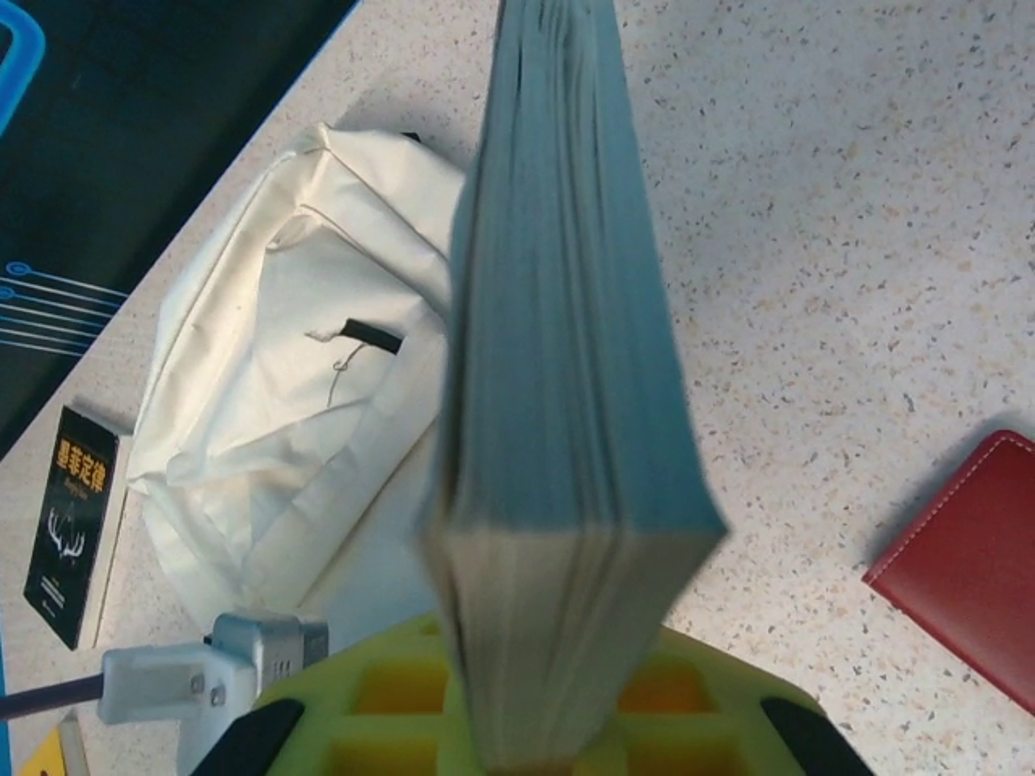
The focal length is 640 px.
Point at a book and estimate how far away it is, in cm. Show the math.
Position in the image: (81, 516)
Edges: (56, 634), (100, 422)
Span in the image = √((100 − 56)² + (634 − 422)²) = 217 px
Actual span ≈ 21.3 cm
Depth = focal length × actual span / span in the image = 640 × 21.3 / 217 = 62.8 cm
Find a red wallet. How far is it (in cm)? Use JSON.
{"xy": [958, 573], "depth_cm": 22.6}
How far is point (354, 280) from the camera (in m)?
0.365
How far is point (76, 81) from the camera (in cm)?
47.1
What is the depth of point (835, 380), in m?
0.267
